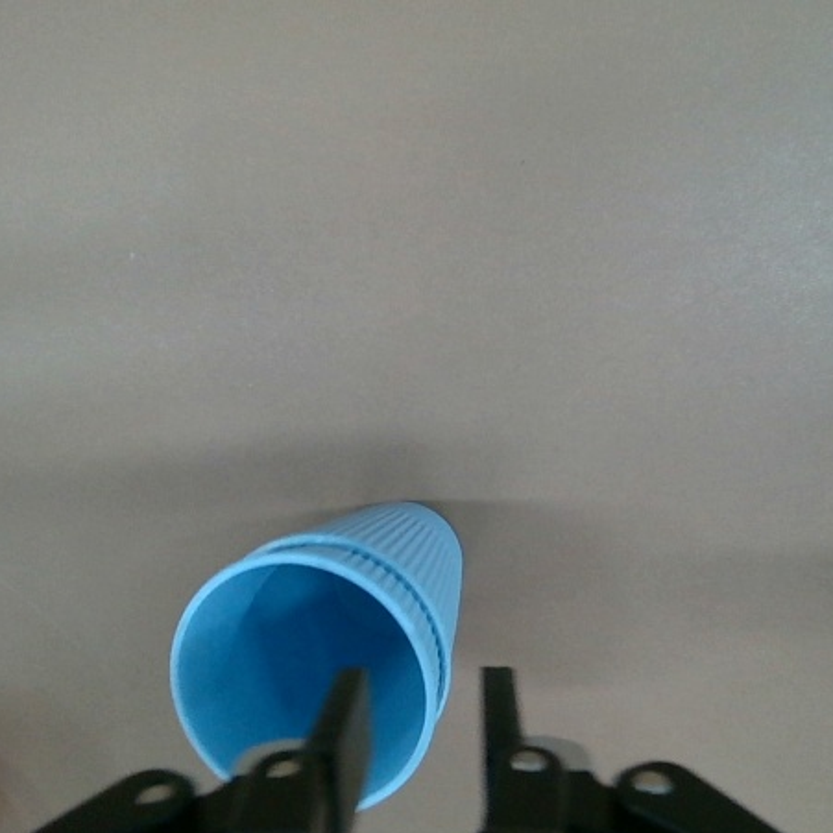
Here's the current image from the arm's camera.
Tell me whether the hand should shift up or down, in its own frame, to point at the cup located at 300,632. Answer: down
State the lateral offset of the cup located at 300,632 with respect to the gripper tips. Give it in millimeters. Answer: 57 millimeters to the left
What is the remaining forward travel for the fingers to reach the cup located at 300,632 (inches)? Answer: 4.9 inches
